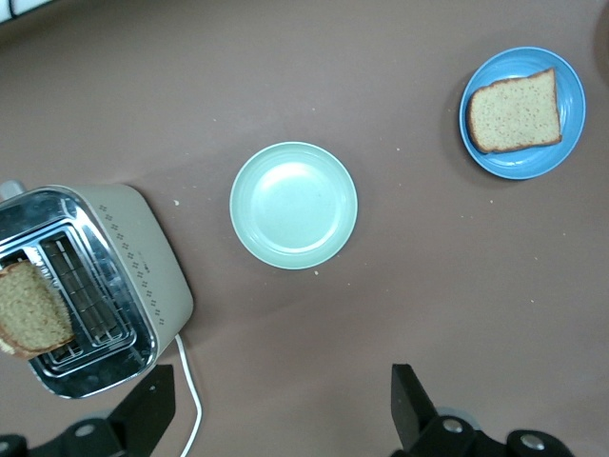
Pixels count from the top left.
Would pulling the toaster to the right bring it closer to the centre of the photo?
yes
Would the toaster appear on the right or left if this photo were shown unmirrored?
left
